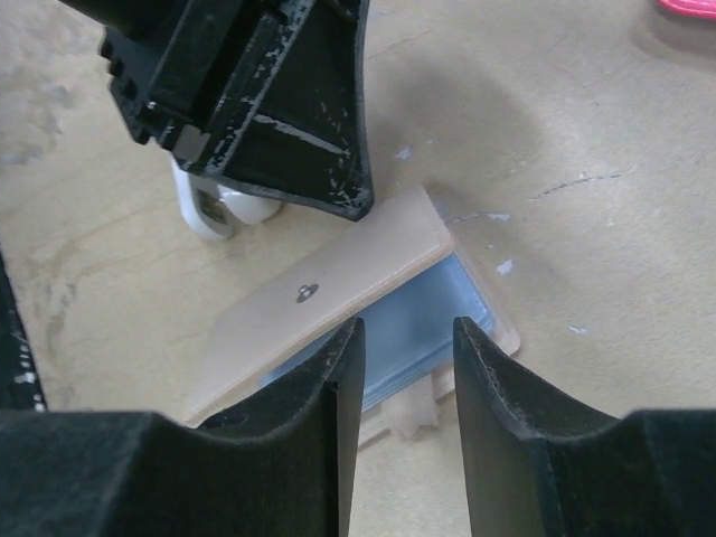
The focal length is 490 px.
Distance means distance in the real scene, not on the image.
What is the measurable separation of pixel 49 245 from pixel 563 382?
0.941ft

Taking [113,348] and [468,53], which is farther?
[113,348]

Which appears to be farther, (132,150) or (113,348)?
(132,150)

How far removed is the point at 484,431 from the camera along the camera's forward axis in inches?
3.06

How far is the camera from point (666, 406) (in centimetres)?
15.7

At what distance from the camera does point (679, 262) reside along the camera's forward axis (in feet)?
0.542

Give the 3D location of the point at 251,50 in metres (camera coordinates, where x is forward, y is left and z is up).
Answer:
(0.132, 0.028, 0.057)

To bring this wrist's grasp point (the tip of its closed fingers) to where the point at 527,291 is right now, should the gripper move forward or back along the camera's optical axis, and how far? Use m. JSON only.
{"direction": "forward", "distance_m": 0.036}

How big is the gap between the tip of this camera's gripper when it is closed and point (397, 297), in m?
0.049

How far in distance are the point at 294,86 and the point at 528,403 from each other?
12.2 centimetres

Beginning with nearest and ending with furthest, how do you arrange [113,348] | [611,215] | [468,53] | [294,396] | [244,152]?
1. [294,396]
2. [244,152]
3. [611,215]
4. [468,53]
5. [113,348]

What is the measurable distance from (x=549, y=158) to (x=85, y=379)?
0.251 m

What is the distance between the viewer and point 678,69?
18.1cm

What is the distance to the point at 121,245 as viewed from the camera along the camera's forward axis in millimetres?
276

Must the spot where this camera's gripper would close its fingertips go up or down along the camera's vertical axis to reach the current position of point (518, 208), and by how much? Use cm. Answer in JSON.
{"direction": "up", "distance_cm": 4.2}

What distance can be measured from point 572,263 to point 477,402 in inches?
4.49

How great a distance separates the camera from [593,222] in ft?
0.593

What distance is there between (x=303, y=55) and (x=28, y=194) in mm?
246

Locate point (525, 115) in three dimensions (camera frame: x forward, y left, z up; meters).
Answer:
(0.202, -0.072, 0.065)

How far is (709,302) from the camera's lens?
0.519 feet

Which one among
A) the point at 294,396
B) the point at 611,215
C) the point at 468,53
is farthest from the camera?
the point at 468,53

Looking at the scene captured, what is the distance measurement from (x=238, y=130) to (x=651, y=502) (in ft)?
0.442

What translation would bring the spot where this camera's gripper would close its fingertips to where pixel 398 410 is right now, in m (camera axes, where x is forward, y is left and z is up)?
(0.038, -0.001, -0.037)

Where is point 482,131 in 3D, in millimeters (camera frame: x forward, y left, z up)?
(208, -55, 60)

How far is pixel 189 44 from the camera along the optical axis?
0.122 metres

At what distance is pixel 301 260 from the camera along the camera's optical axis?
0.219 meters

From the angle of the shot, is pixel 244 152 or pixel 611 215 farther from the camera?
pixel 611 215
